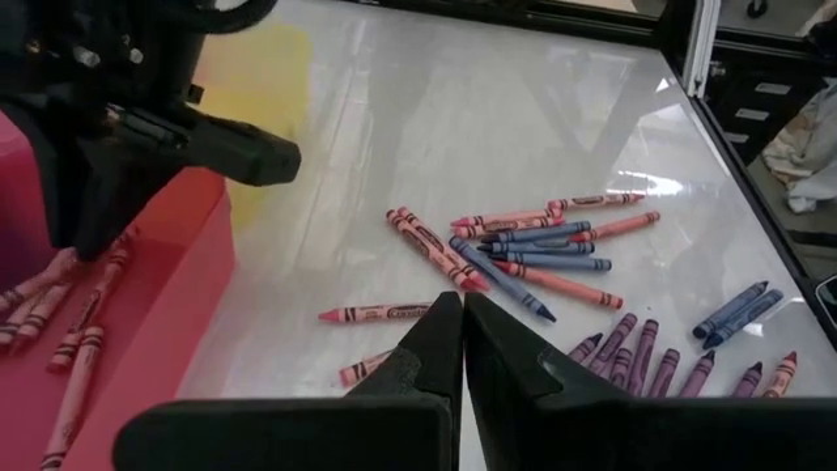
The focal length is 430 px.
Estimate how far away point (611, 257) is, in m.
0.335
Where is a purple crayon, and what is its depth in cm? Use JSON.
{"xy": [625, 325], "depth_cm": 28.6}
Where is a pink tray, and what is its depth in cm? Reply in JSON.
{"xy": [164, 301], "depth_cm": 19.2}
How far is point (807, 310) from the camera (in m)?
0.325
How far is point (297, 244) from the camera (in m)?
0.305
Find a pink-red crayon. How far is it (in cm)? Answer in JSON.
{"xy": [629, 224], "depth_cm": 35.4}
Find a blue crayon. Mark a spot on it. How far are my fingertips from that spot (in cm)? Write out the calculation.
Where the fingertips would meet: at (461, 314), depth ≈ 11.0 cm
Blue crayon: at (472, 255), depth ≈ 30.6 cm
Forward = object depth - fingertip depth = 30.6 - 11.0 = 19.6 cm
Right of the fingertips ≈ 2.6 cm
Down from the fingertips ≈ -0.8 cm
Distance = √(forward² + right² + down²) = √(19.6² + 2.6² + (-0.8)²) = 19.8 cm
